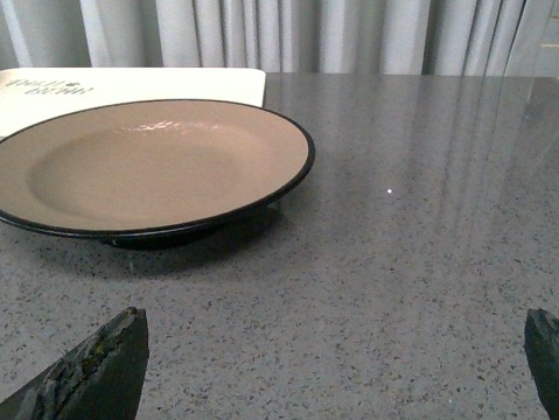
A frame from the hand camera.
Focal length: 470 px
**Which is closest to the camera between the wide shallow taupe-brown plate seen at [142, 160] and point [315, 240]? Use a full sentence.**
Of the wide shallow taupe-brown plate seen at [142, 160] and point [315, 240], the shallower in depth is point [315, 240].

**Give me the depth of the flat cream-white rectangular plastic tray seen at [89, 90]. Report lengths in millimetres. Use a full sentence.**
Measured from the camera, the flat cream-white rectangular plastic tray seen at [89, 90] is 611 millimetres away.

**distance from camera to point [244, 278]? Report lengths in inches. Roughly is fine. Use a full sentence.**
Measured from the camera, point [244, 278] is 11 inches away.

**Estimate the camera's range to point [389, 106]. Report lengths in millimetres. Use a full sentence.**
Point [389, 106] sits 567 millimetres from the camera.

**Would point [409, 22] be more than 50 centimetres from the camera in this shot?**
Yes.

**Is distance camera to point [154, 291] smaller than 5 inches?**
No.

